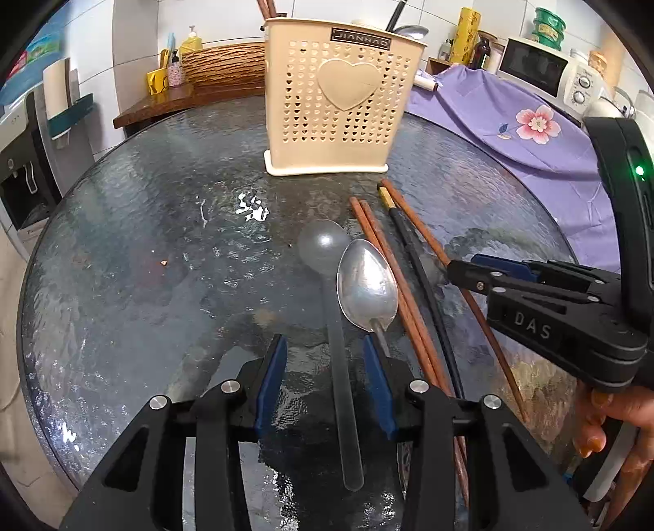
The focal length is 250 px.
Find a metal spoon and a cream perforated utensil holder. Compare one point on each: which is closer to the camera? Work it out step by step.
Metal spoon: pixel (366, 286), depth ≈ 14.0 cm
Cream perforated utensil holder: pixel (339, 83), depth ≈ 16.5 cm
Comparison: 14.0 < 16.5
Answer: metal spoon
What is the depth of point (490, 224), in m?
0.234
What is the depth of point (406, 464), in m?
0.095
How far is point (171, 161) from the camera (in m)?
0.246
